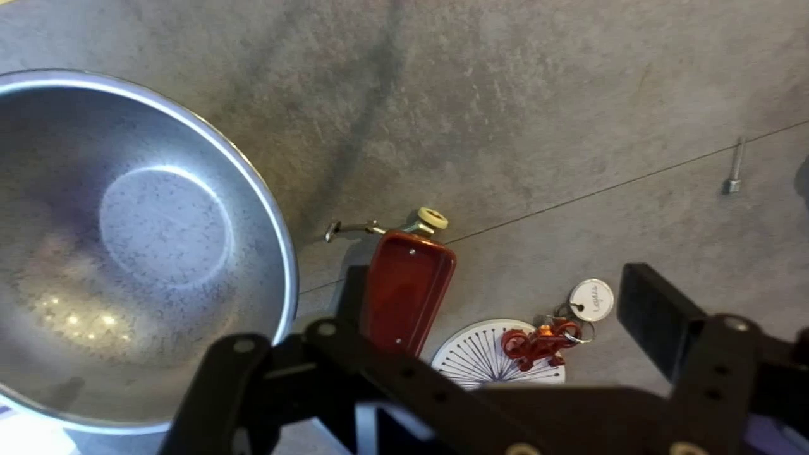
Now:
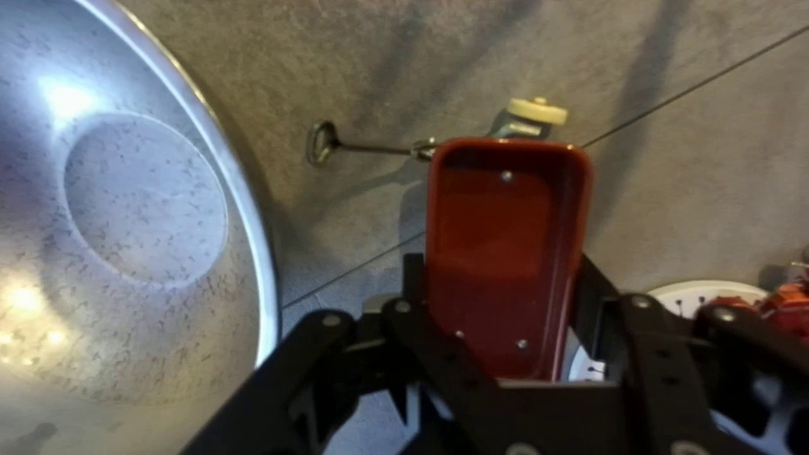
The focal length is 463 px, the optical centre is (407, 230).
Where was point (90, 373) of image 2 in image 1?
[104, 344]
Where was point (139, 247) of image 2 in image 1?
[153, 257]
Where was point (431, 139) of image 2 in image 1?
[374, 221]
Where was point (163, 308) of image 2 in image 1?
[163, 301]
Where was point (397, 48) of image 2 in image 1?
[363, 169]
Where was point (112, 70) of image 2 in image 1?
[174, 145]
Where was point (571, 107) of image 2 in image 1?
[452, 219]
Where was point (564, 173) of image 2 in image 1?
[441, 257]
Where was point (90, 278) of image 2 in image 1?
[106, 274]
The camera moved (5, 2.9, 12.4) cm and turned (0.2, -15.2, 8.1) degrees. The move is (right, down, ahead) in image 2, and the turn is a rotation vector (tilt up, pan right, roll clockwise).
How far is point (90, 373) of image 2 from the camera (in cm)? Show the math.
In image 1: (104, 344)
Lens distortion: small
Corrected for the turn = (104, 344) rotated by (-0.2, 15.2, -8.1) degrees = (272, 361)
Disparity in x = 272 - 90 = 182 px
Pixels from centre = 272 - 407 = -135 px
Depth = (focal length * move right - pixels from centre * move ahead) / disparity = (463 * 5 - (-135) * 12.4) / 182 = (2315 - (-1674)) / 182 = 3989 / 182 = 21.9 cm
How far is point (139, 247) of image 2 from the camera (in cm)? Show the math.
In image 1: (153, 257)
Lens distortion: small
Corrected for the turn = (153, 257) rotated by (-0.2, 15.2, -8.1) degrees = (301, 280)
Disparity in x = 301 - 139 = 162 px
Pixels from centre = 301 - 407 = -106 px
Depth = (focal length * move right - pixels from centre * move ahead) / disparity = (463 * 5 - (-106) * 12.4) / 162 = (2315 - (-1314.4)) / 162 = 3629.4 / 162 = 22.4 cm
